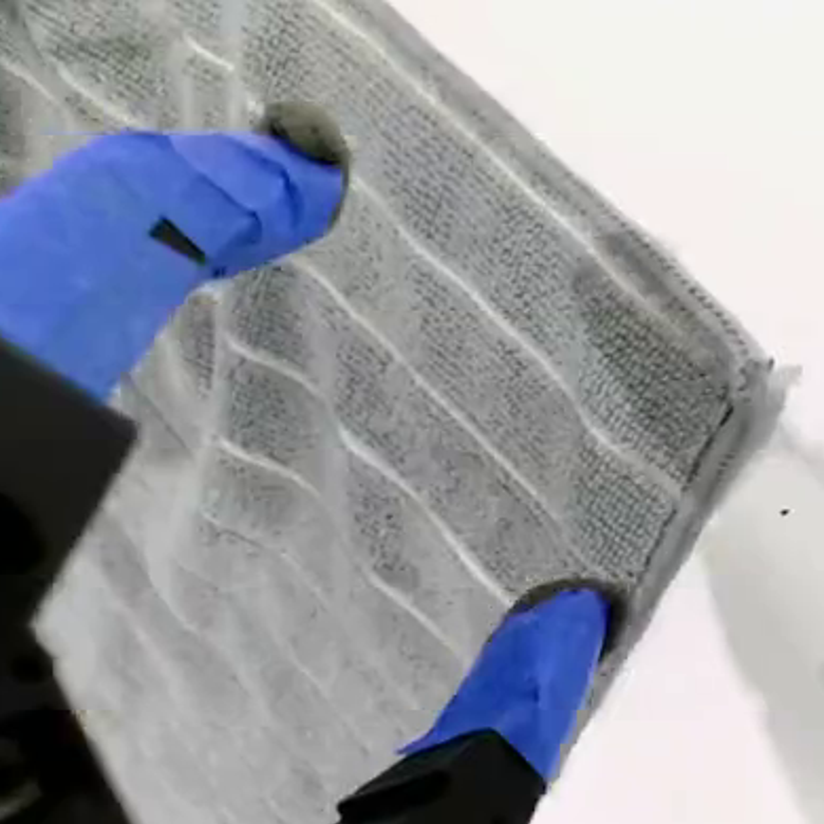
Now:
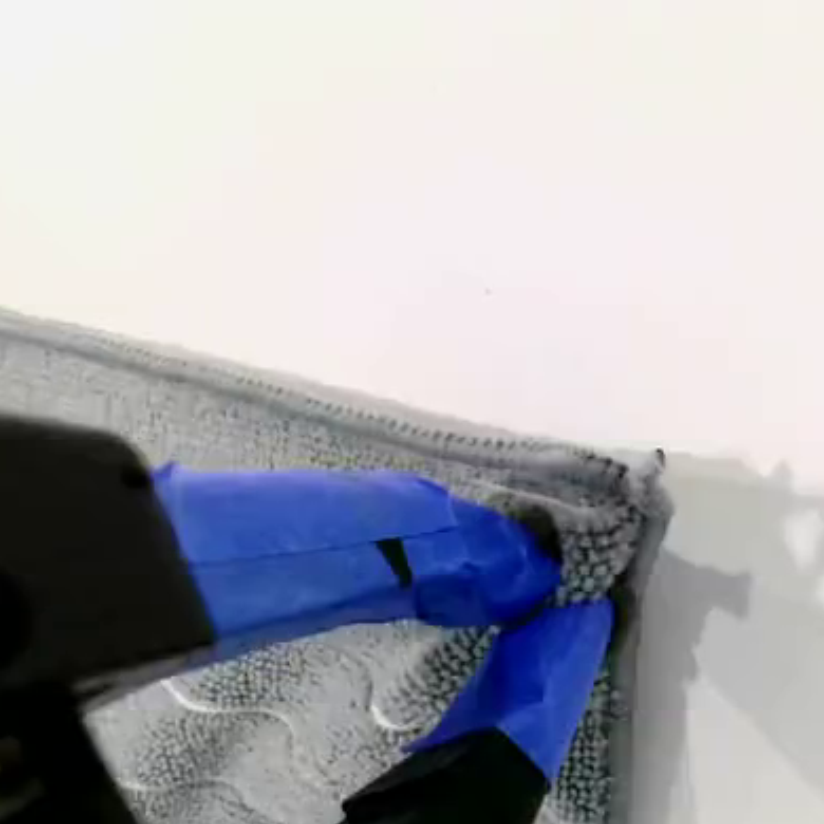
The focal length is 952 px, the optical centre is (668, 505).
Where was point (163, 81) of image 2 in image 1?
out of view
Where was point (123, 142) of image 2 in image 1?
out of view
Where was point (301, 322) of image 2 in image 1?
out of view
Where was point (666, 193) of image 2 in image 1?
out of view
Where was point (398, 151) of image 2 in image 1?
out of view
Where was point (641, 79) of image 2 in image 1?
out of view
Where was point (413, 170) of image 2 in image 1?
out of view
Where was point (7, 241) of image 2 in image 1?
out of view
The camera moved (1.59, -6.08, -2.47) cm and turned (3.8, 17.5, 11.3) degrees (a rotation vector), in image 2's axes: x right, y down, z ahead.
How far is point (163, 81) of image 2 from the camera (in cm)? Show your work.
Match in image 1: out of view, so can't triangulate
Estimated depth ≈ 16.3 cm
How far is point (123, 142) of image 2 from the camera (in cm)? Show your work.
Match in image 1: out of view, so can't triangulate
Estimated depth ≈ 16.8 cm
